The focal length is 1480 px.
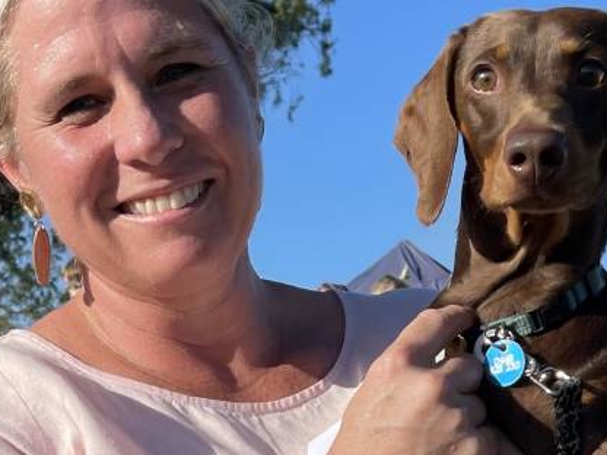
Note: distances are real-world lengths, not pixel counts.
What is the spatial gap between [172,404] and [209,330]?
15cm

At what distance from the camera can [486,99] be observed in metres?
2.34

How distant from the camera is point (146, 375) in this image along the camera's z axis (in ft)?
6.11

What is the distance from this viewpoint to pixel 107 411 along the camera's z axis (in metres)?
1.75

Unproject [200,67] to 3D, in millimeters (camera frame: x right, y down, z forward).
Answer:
(-129, -201, 1886)

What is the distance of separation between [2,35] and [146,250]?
34 centimetres

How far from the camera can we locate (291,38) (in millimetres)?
24145

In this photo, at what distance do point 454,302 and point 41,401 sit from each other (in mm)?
692

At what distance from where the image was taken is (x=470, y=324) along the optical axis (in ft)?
6.71

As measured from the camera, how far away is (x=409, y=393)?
1.68 meters

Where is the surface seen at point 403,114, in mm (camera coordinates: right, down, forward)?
(165, -186, 2427)

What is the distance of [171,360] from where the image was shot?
6.24 feet

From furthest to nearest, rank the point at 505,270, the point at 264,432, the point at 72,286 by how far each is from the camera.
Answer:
the point at 72,286 > the point at 505,270 > the point at 264,432

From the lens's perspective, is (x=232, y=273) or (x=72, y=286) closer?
(x=232, y=273)

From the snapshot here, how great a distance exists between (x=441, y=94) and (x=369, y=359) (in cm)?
56

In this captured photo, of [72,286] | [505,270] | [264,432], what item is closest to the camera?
[264,432]

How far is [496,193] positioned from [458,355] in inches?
11.8

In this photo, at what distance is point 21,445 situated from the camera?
1.69 meters

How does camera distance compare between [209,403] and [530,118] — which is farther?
[530,118]

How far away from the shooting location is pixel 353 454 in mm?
1610

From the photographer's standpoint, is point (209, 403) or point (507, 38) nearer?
point (209, 403)

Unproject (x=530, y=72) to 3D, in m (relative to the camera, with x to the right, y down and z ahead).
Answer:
(0.36, -0.25, 2.33)

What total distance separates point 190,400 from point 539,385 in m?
0.49
